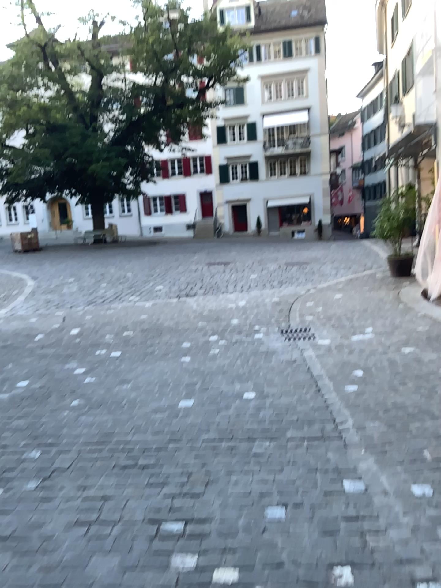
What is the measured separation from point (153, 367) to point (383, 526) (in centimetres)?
279

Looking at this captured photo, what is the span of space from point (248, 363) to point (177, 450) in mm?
1765

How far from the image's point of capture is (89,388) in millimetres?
3996

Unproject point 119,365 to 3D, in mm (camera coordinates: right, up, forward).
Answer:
(-943, -732, 4613)

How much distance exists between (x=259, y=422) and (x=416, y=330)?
236cm

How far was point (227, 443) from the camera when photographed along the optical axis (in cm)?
292

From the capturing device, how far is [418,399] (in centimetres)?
330

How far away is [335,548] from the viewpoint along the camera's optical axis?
1.95m

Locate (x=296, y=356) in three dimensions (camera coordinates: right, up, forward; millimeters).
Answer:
(729, -650, 4645)

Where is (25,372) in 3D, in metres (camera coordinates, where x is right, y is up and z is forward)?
(-1.78, -0.77, 4.47)

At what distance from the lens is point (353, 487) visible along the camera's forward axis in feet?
7.81

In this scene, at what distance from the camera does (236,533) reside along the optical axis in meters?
2.07

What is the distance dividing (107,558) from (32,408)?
1.90 metres

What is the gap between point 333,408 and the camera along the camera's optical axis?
3.34 meters

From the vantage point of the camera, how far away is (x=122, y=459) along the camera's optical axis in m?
2.78

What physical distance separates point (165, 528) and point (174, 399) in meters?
1.57

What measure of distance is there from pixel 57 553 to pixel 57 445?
3.48 feet

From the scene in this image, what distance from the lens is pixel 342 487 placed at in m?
2.39
